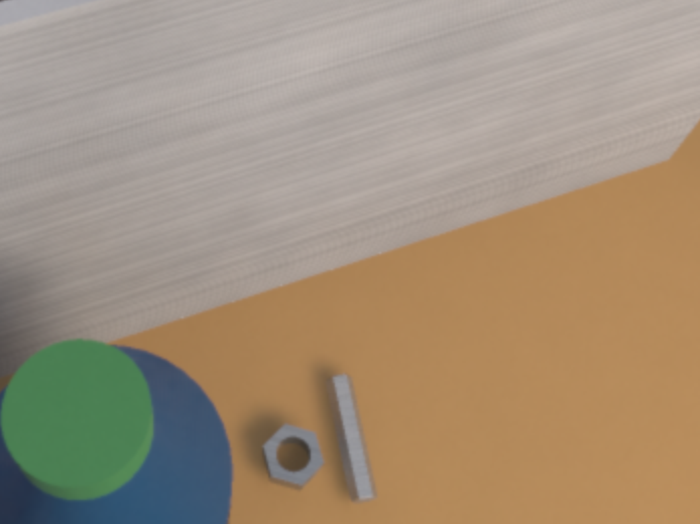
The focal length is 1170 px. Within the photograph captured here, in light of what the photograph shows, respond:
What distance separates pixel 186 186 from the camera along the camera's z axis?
1.124 feet

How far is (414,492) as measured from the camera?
17.08 inches

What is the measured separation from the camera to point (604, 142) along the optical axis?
44.8cm

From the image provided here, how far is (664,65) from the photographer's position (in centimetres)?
40.0

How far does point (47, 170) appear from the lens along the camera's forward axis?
0.301 metres
